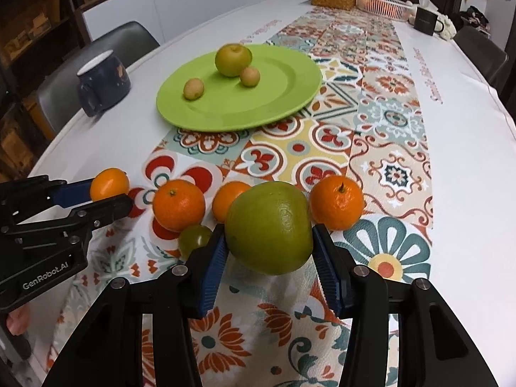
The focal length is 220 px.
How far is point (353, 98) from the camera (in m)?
0.255
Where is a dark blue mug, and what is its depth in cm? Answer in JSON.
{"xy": [104, 85], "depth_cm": 25.8}
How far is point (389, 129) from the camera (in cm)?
22.0
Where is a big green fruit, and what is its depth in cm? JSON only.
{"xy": [267, 222], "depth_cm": 9.3}
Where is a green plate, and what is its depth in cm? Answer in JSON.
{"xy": [228, 105], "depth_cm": 24.8}
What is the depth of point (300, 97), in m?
0.228
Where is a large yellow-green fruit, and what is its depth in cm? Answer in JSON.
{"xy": [232, 57], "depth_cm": 25.5}
